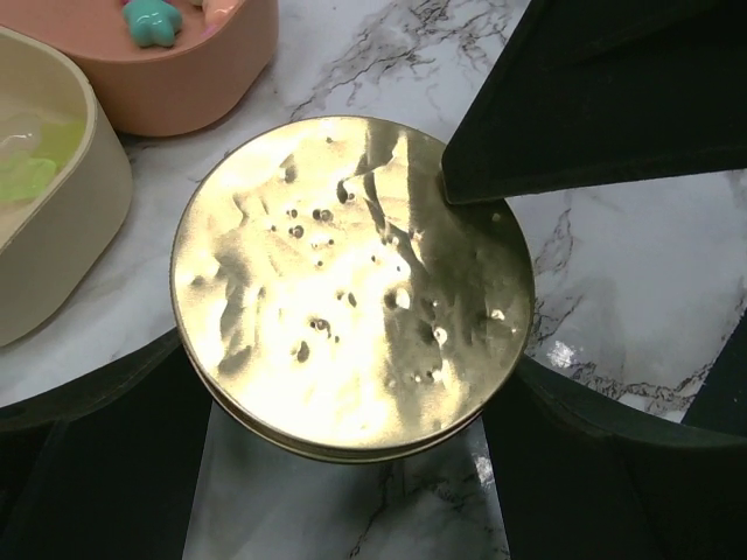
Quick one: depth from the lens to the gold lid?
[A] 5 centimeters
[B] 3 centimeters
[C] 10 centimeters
C
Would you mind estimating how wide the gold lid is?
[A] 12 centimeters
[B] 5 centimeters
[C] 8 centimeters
C
